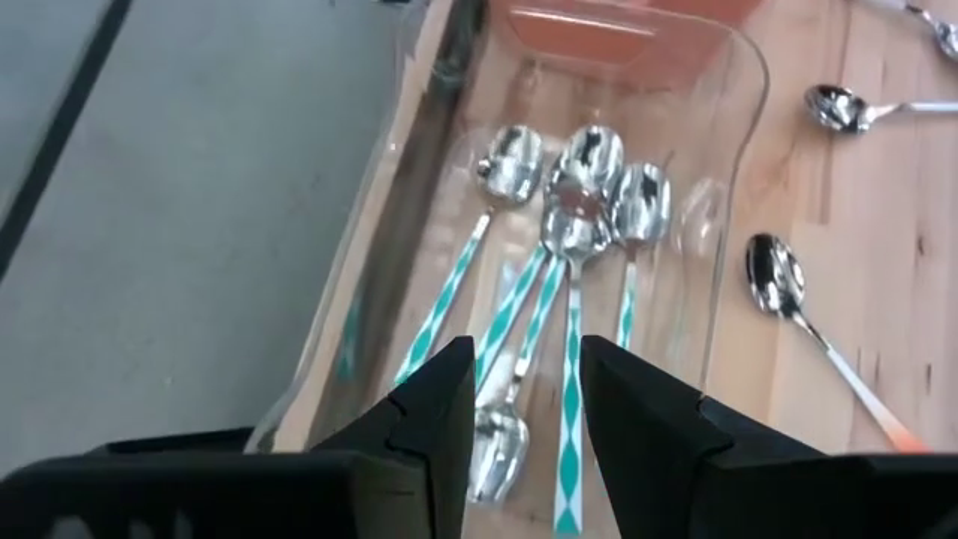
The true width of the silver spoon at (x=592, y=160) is 38 mm.
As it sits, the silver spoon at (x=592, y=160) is 27 mm tall.
